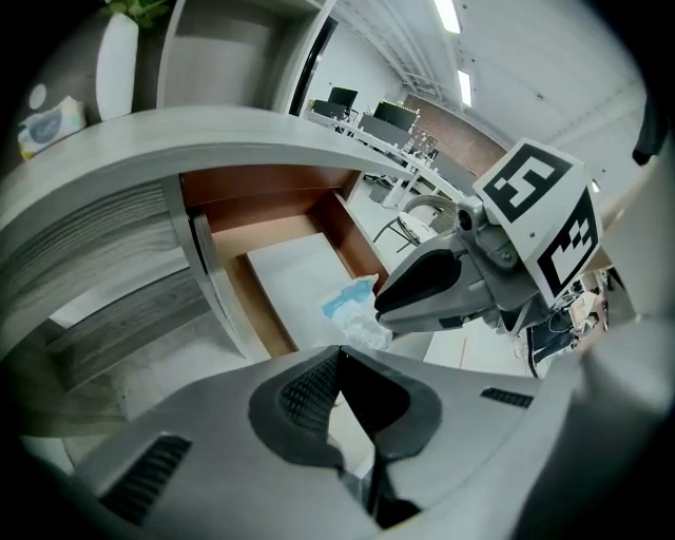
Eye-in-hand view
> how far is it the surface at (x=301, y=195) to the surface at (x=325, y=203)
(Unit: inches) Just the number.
2.0
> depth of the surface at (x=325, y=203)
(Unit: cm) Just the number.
23.7
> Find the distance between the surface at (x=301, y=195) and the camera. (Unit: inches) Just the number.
7.7
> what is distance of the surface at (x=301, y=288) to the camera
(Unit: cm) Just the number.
17.7
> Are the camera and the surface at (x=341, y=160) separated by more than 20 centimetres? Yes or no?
No
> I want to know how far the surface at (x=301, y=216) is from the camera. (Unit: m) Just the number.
0.242
